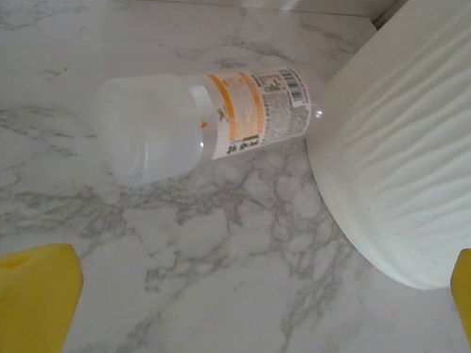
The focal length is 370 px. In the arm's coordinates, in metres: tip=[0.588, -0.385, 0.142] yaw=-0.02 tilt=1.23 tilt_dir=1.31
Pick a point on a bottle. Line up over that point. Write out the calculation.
Bottle: at (162, 124)
Spot straight below the gripper: (126, 333)
Offset right in the image ≈ -0.019 m (as if seen from straight overhead; perspective puts the point's pixel right of the landing spot)
Offset up in the image ≈ 0.085 m
Image right, in the arm's axes = (cos(yaw), sin(yaw)) = (cos(-0.02), sin(-0.02)) = (1.000, -0.020)
Image up, in the arm's axes = (-sin(yaw), cos(yaw)) = (0.020, 1.000)
Move = offset right × image right + offset up × image up = -0.019 × (1.000, -0.020) + 0.085 × (0.020, 1.000) = (-0.017, 0.085) m
New position = tip + move = (0.588, -0.385) + (-0.017, 0.085) = (0.571, -0.300) m
Distance to move = √((-0.017)² + 0.085²) = 0.087 m
Lined up already (within 0.02 m)? 0.087 ≥ 0.02, so no
